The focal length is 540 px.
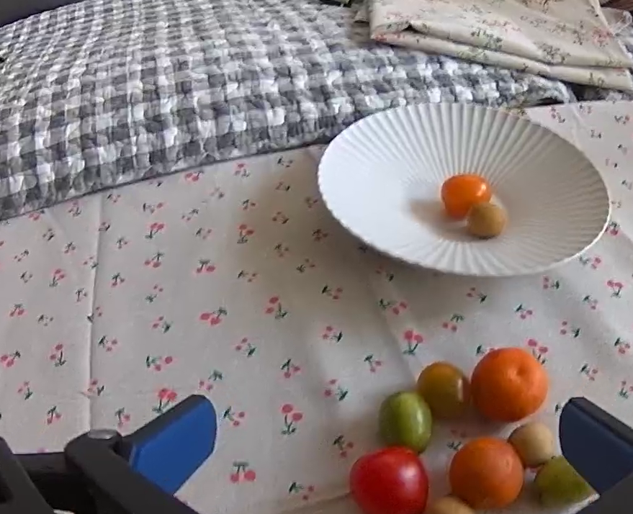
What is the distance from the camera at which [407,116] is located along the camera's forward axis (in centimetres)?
44.0

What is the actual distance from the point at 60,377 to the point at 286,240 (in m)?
0.186

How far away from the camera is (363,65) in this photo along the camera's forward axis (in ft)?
1.629

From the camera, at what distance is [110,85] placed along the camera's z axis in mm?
470

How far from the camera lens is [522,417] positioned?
0.836 feet

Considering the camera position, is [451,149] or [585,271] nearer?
[585,271]

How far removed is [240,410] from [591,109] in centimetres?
43.7

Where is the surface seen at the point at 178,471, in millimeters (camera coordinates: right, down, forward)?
(-33, 49, 115)

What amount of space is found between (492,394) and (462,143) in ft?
0.798

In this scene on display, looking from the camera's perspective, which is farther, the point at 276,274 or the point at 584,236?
the point at 276,274

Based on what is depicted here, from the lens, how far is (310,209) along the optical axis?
41.3cm

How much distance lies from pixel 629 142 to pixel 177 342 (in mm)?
442

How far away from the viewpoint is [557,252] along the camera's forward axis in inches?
12.42

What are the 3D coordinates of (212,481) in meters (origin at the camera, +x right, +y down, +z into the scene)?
(-0.057, 0.116, 0.260)

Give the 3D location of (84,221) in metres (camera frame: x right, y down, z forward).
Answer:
(-0.198, -0.031, 0.426)

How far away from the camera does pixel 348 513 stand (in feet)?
0.793

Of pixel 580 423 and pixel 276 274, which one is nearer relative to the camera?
pixel 580 423

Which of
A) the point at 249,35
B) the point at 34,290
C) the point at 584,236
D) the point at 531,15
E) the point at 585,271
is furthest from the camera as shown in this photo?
the point at 531,15

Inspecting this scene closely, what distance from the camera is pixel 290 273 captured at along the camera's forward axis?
1.192 feet

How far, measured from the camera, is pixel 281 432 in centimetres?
28.0

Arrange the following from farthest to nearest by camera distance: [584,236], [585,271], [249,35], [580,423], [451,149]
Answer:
[249,35], [451,149], [585,271], [584,236], [580,423]

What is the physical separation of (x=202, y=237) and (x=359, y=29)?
313mm

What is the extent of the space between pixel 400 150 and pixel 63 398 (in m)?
0.311
